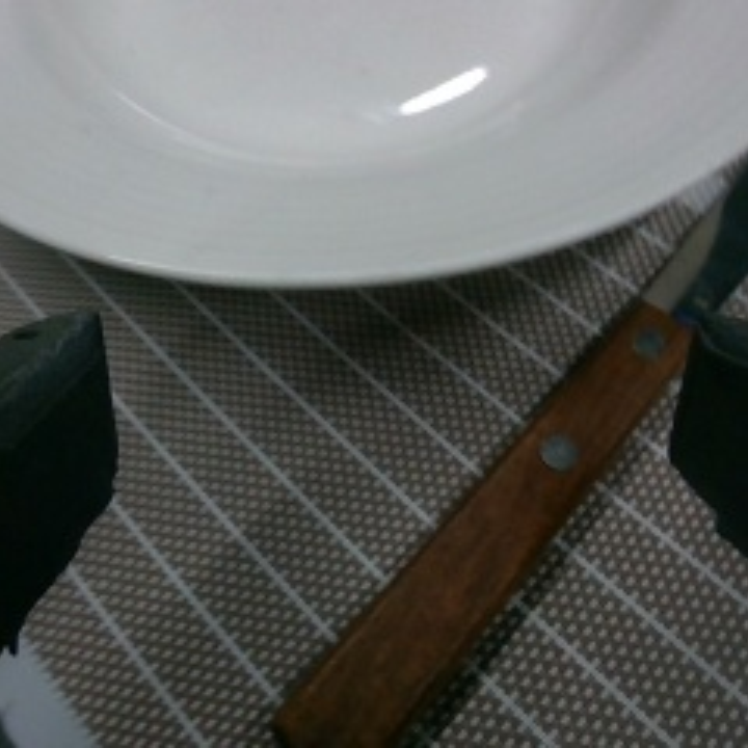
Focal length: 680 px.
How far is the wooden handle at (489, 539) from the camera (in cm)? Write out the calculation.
Actual size ≈ 1.5 cm
Edges: (457, 511), (528, 572)
Size in pixels = √((528 − 457)² + (572 − 511)²) = 94 px
Distance from the camera = focal length × actual size / size in pixels = 680 × 1.5 / 94 = 10.9 cm
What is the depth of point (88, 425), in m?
0.088
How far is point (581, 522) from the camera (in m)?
0.119
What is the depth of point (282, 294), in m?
0.147
